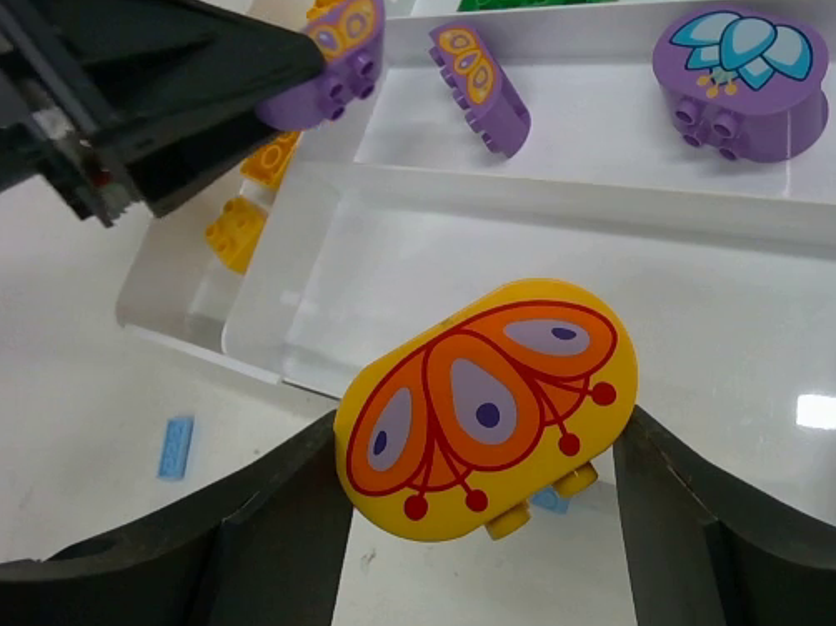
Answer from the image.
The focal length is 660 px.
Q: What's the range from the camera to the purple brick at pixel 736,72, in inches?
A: Its depth is about 9.0 inches.
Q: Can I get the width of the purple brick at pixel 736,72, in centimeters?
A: About 5.4 centimeters across.
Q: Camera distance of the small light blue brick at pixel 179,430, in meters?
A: 0.346 meters or so.
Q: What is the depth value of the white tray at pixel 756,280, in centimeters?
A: Around 23.7 centimeters.
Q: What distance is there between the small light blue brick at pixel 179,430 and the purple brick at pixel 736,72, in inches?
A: Approximately 12.4 inches.
